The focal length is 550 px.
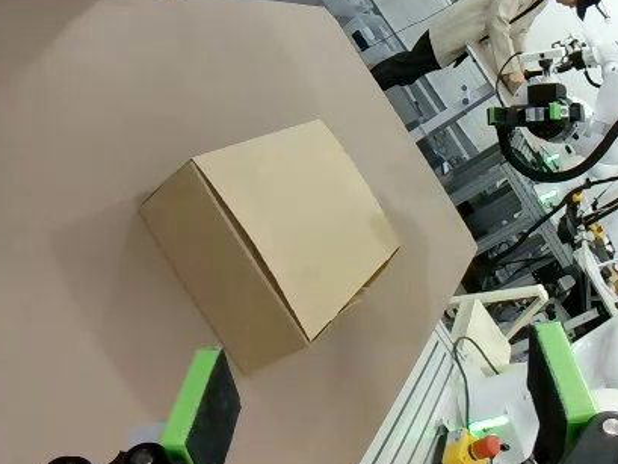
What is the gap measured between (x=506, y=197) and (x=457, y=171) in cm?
38.6

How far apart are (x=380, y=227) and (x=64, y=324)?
0.366m

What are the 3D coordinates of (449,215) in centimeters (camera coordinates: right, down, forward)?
(27.5, -3.1, 105.1)

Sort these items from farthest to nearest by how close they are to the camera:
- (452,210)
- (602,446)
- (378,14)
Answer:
(378,14), (452,210), (602,446)

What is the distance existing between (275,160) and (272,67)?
12.48 inches

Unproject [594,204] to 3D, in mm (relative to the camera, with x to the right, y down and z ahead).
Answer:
(1657, -141, 2891)

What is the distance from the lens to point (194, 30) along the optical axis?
672mm

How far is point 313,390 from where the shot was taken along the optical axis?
1.792ft

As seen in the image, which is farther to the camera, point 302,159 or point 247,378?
point 302,159

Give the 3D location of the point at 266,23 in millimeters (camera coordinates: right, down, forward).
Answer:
(-74, -334, 841)

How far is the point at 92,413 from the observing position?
0.363m

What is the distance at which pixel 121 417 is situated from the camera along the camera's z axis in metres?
0.380

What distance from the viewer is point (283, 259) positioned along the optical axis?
46.3 centimetres

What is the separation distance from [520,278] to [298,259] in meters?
2.417

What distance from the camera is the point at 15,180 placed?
1.293 ft

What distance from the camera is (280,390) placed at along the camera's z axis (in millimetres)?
514

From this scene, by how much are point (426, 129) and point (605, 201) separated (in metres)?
1.166

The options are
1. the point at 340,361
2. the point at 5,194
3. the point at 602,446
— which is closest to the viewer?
the point at 602,446

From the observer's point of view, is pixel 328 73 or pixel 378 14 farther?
pixel 378 14

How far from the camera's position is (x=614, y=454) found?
95 millimetres

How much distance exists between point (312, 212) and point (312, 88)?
0.392 m

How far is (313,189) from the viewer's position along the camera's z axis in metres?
0.551

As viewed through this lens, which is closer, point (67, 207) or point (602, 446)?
point (602, 446)
